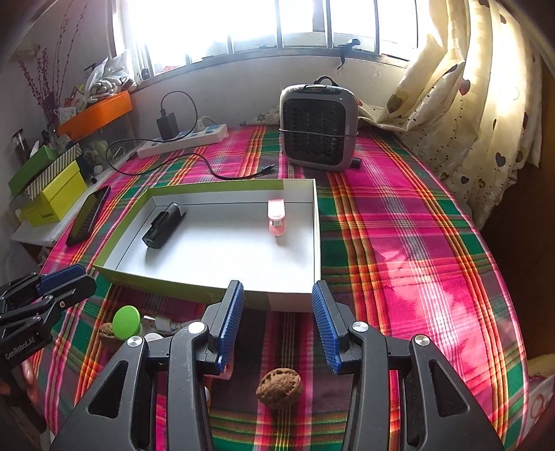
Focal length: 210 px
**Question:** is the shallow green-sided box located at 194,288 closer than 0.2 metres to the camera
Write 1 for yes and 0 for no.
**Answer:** 1

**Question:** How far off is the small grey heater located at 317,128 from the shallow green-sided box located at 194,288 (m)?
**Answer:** 0.256

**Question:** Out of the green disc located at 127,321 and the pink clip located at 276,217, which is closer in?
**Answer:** green disc

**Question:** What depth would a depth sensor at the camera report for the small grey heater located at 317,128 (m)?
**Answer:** 0.274

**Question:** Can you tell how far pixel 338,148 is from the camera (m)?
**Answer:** 0.278

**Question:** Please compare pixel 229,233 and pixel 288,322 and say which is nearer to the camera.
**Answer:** pixel 288,322

